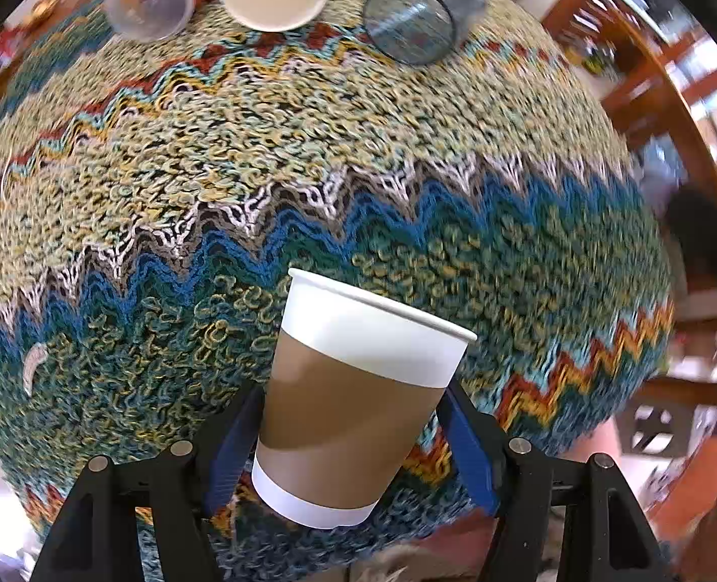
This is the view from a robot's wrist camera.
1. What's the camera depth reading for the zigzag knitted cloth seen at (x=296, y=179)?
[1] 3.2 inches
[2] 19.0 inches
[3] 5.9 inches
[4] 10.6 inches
[3] 5.9 inches
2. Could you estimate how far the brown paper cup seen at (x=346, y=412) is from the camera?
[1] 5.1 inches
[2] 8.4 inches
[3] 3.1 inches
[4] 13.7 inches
[3] 3.1 inches
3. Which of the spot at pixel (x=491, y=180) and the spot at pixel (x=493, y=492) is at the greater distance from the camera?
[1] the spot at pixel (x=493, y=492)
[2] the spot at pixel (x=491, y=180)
[2] the spot at pixel (x=491, y=180)
